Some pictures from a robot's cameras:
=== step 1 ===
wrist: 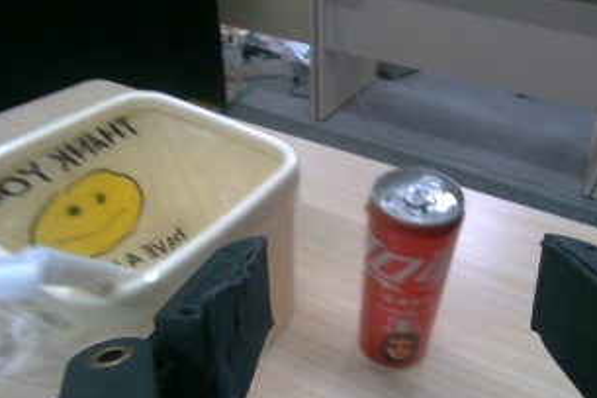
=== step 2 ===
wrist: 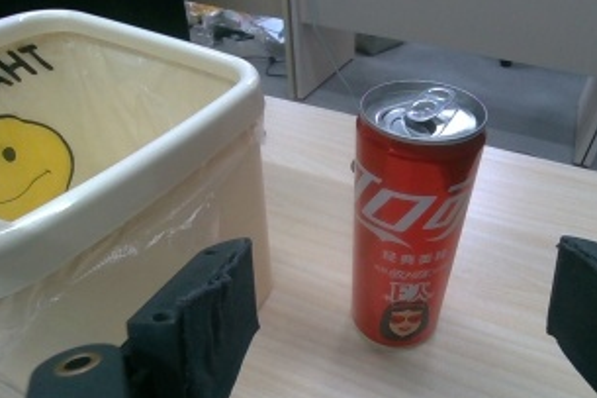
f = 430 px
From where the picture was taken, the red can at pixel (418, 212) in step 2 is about 18.4 cm away.
